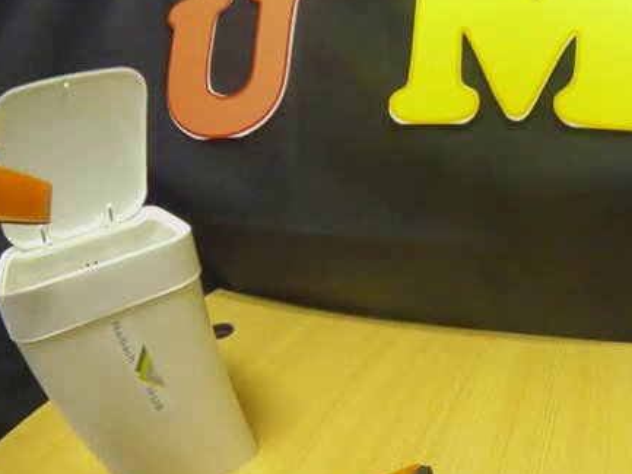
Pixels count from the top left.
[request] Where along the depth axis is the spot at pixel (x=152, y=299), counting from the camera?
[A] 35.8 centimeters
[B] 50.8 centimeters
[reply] [A] 35.8 centimeters
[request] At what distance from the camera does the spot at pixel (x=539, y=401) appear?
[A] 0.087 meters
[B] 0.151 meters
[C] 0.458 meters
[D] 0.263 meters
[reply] [C] 0.458 meters
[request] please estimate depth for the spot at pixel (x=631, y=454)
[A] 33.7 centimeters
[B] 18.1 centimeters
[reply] [A] 33.7 centimeters
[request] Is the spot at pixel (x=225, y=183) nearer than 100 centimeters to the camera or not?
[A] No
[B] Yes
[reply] [B] Yes
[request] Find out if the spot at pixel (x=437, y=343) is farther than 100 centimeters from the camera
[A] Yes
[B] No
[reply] [B] No
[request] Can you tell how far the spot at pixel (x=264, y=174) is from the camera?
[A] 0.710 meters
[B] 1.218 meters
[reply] [A] 0.710 meters
